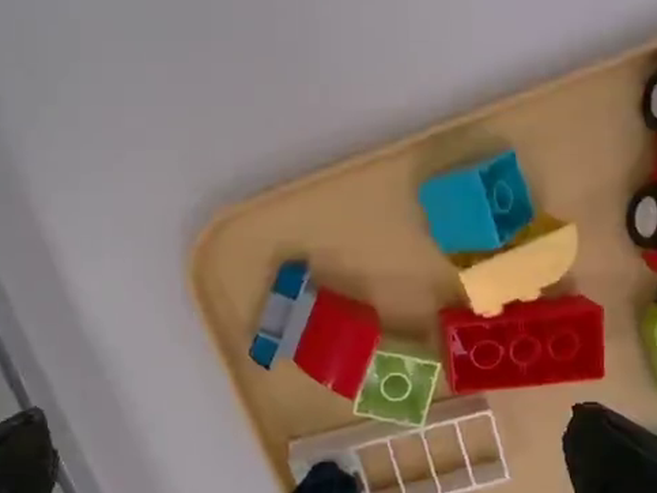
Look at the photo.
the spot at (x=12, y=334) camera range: 259 mm
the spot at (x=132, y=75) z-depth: 233 mm
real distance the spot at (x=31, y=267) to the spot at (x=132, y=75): 105 mm
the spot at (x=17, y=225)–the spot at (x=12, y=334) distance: 56 mm
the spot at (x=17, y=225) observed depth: 248 mm
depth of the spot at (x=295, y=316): 238 mm
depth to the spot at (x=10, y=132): 239 mm
